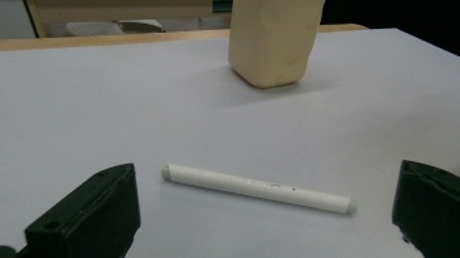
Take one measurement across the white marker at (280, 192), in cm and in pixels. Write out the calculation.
Actual size ≈ 14.8 cm
Endpoints: (163, 171), (356, 207)
Size in the image = √((356 − 163)² + (207 − 171)²) = 196 px
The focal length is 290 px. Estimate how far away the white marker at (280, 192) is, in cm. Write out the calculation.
Depth = focal length × actual size ÷ size in the image = 290 × 14.8 ÷ 196 = 21.9 cm
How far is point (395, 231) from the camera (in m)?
0.207
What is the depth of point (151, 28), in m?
1.892
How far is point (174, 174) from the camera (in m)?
0.213
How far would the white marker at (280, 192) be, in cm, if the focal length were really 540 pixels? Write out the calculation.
Depth = focal length × actual size ÷ size in the image = 540 × 14.8 ÷ 196 = 40.8 cm
